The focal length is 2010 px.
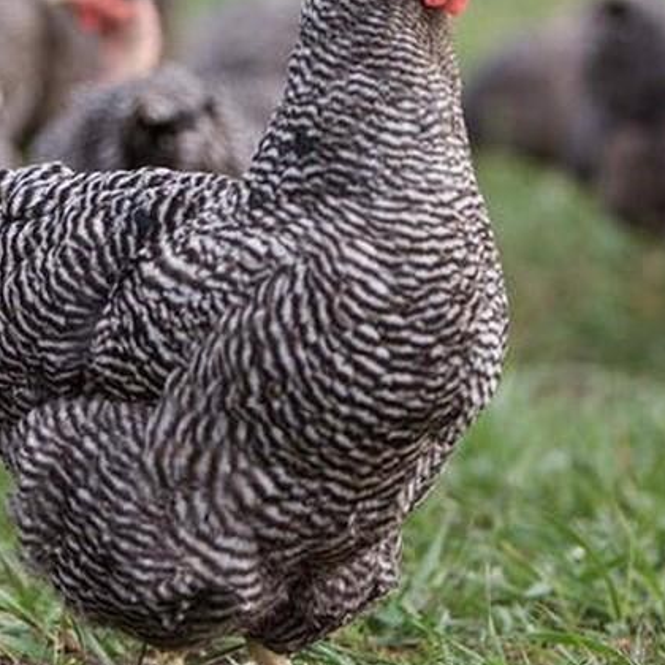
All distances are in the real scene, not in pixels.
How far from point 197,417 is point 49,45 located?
5.71 meters

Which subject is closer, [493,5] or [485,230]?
[485,230]

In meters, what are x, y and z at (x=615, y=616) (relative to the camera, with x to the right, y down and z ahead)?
(0.68, 0.69, 4.93)

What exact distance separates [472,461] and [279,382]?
2570 millimetres

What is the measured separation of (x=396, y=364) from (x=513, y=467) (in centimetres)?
247

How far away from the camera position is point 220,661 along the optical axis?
481 cm

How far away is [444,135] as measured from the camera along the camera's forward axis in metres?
3.88

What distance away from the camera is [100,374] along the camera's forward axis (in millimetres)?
3964

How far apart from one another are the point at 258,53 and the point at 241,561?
540 centimetres

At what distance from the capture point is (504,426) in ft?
21.4

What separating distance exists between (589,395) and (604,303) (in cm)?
140

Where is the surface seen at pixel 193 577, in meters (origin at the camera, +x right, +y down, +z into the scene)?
(-0.26, 0.46, 3.81)

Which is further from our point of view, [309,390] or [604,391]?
[604,391]

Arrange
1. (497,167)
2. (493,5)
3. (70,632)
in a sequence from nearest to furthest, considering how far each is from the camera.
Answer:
(70,632) < (497,167) < (493,5)

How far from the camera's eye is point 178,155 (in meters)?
5.86

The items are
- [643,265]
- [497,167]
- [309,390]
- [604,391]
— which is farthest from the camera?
[497,167]

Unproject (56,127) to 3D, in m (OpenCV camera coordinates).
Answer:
(-0.88, -0.65, 6.38)

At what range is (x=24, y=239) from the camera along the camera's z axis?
423 cm

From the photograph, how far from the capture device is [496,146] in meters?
11.5

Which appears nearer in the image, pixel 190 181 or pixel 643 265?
pixel 190 181

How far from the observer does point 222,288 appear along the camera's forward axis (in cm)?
383

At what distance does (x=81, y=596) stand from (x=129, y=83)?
258 cm

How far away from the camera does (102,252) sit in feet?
13.4
